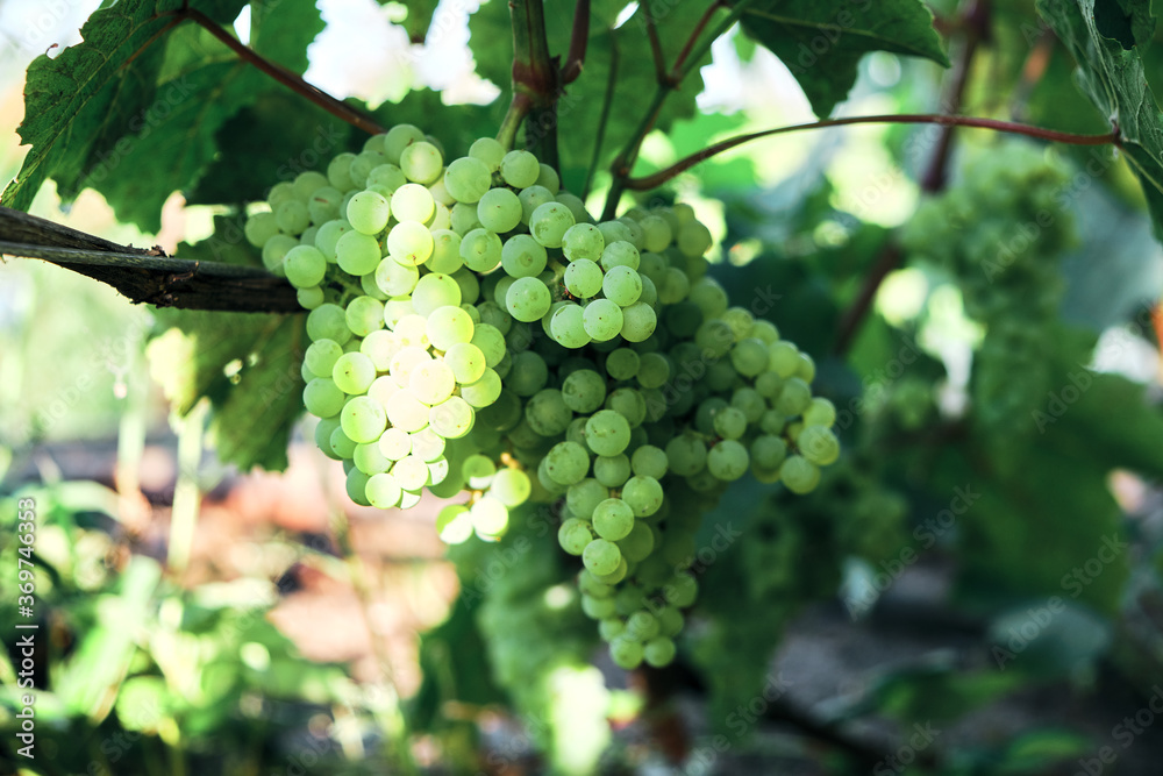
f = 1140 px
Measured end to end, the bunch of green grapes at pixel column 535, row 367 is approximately 6.6 in.
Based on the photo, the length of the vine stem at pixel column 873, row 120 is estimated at 5.9 in.
